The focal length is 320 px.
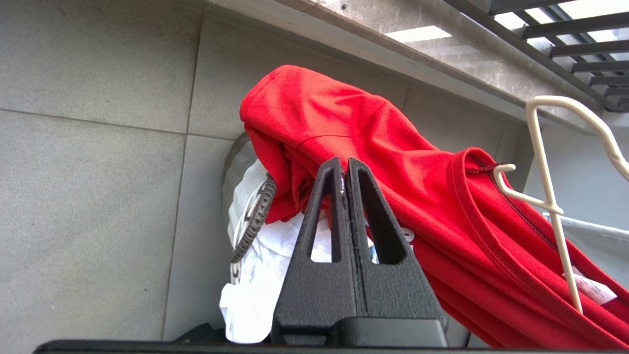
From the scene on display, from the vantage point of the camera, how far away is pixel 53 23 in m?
0.51

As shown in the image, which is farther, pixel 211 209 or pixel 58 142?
pixel 211 209

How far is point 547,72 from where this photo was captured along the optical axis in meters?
0.83

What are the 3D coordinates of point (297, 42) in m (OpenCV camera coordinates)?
(-0.045, -0.320, 0.734)

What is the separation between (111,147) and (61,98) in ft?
0.36

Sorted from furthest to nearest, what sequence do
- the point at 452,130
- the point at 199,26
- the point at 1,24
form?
the point at 452,130 > the point at 199,26 > the point at 1,24

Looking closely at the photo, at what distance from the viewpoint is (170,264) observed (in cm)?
71.2

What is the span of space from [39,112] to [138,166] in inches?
6.80

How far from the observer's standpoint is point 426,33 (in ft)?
1.87

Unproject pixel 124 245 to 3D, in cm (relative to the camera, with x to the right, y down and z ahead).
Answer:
(-39.5, 13.3, 65.1)

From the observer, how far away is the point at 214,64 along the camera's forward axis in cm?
66.0

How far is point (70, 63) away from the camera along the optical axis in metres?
0.54

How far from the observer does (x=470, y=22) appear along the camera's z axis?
0.62 metres

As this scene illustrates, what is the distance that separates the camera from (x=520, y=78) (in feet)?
2.52

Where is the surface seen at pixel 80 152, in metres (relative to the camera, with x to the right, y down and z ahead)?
(-0.429, -0.052, 0.573)

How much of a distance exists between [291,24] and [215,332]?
735 mm

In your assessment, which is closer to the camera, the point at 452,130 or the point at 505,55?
the point at 505,55

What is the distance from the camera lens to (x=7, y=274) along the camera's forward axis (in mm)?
558

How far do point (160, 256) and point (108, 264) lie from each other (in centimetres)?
9.8

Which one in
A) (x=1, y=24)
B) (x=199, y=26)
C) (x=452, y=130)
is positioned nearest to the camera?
(x=1, y=24)

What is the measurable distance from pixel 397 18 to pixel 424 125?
0.58m

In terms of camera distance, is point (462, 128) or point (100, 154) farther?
point (462, 128)

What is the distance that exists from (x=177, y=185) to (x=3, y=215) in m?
0.28
